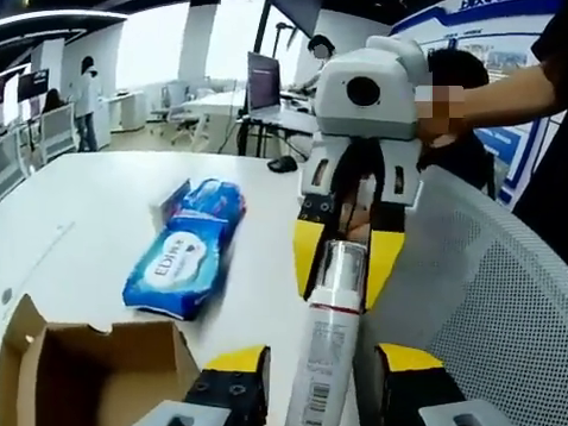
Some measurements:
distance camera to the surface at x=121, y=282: 31cm.
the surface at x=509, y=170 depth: 98cm.
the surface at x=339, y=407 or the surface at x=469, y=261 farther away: The surface at x=469, y=261.
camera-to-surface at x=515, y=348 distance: 11cm.
